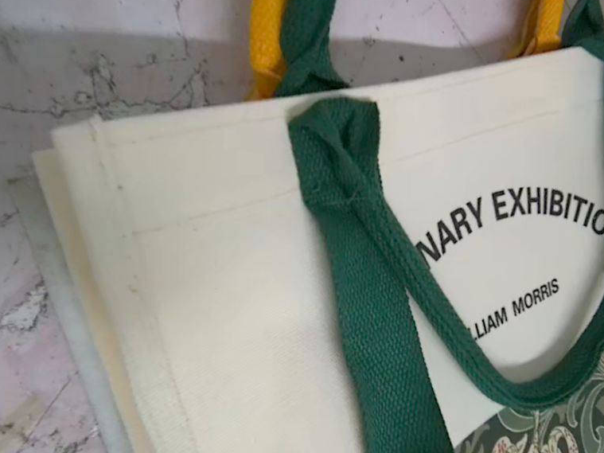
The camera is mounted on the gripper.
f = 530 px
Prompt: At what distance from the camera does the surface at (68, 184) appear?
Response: ~14.3 cm.

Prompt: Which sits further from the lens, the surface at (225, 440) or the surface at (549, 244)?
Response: The surface at (549, 244).

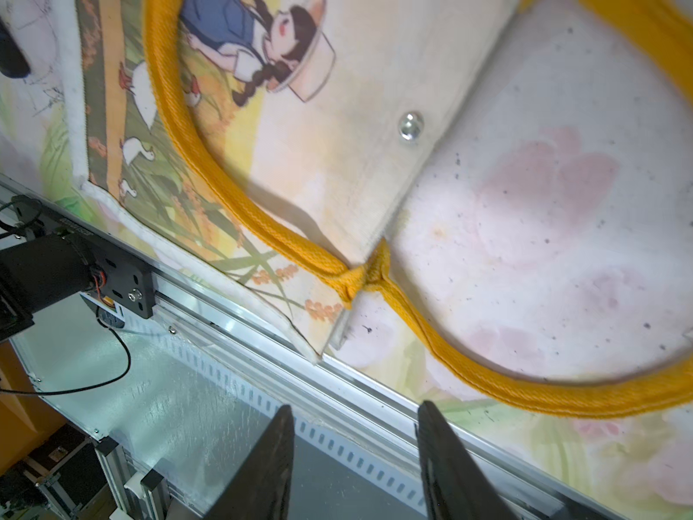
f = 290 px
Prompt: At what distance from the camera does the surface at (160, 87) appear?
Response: ~17.3 cm.

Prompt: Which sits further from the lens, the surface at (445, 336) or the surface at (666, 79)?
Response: The surface at (445, 336).

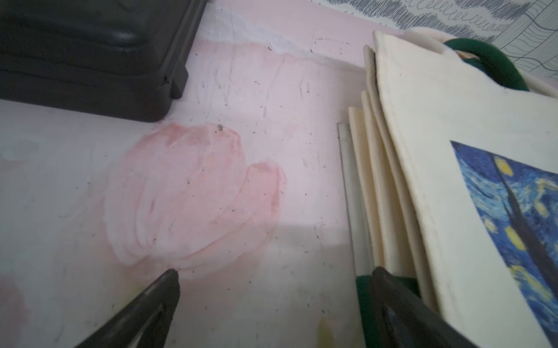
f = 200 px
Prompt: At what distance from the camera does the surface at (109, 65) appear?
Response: ~9.9 cm.

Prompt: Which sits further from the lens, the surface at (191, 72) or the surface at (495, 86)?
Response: The surface at (495, 86).

